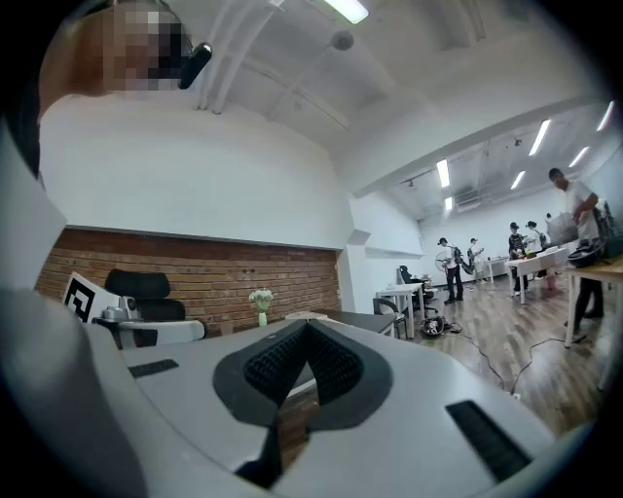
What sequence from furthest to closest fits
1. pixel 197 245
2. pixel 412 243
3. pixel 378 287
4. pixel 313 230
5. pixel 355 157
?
pixel 412 243
pixel 378 287
pixel 355 157
pixel 313 230
pixel 197 245

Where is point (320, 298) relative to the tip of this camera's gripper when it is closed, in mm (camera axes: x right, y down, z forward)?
(97, 513, 1482)

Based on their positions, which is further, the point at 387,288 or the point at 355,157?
the point at 387,288

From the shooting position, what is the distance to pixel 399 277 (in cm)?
315.7

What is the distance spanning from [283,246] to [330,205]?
848 mm

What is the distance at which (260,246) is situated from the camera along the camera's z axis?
128.7 centimetres

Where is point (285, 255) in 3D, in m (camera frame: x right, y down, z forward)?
(-0.266, 0.079, 1.438)

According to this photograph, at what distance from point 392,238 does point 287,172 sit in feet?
8.638

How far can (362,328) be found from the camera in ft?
2.783

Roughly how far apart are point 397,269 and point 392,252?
1.772 feet

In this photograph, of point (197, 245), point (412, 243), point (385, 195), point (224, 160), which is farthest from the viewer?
point (412, 243)

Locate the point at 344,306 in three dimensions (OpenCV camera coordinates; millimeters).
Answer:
(389, 738, 1730)

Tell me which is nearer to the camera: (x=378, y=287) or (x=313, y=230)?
(x=313, y=230)

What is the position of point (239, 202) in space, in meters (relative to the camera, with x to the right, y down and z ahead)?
(-0.593, -0.364, 1.106)

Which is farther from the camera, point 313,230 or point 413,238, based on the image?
point 413,238

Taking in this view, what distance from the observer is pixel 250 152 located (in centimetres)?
126.7

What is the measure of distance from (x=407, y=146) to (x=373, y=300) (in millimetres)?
2136

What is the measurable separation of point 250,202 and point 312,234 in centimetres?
69.0

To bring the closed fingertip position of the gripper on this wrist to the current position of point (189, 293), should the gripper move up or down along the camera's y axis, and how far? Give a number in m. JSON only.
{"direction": "down", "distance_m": 0.274}

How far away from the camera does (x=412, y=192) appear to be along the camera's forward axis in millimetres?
3506

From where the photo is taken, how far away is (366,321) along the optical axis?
96.9 centimetres

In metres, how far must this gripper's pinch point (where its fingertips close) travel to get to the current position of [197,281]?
1.167

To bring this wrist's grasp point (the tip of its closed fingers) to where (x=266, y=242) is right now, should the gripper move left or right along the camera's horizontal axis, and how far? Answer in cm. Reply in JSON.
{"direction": "left", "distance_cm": 38.6}

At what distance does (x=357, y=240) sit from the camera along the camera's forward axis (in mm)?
1885

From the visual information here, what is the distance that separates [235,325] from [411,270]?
4597 millimetres

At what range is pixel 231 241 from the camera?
1.072 meters

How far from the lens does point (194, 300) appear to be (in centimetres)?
85.5
